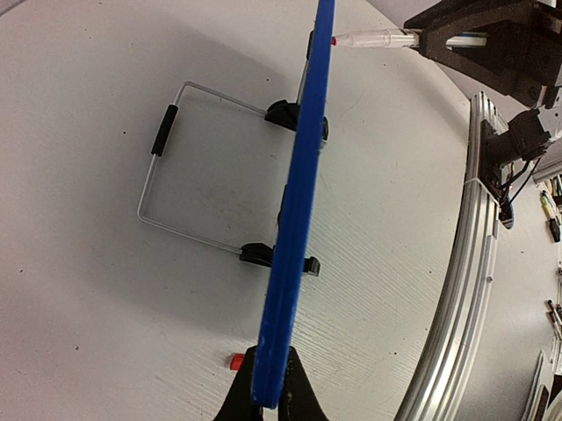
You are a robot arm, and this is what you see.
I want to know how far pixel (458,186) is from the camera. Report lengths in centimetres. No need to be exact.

44 cm

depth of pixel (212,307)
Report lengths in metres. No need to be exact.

0.24 m

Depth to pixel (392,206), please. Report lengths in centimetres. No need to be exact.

36 cm

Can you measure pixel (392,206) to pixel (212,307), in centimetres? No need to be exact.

25 cm

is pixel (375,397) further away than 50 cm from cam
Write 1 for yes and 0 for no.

0

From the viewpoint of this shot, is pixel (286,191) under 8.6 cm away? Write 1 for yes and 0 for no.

1

